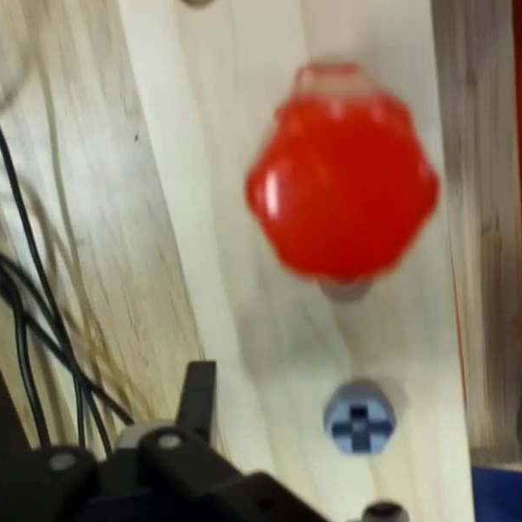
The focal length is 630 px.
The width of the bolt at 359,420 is 0.019 meters.
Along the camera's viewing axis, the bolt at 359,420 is 0.172 meters out.
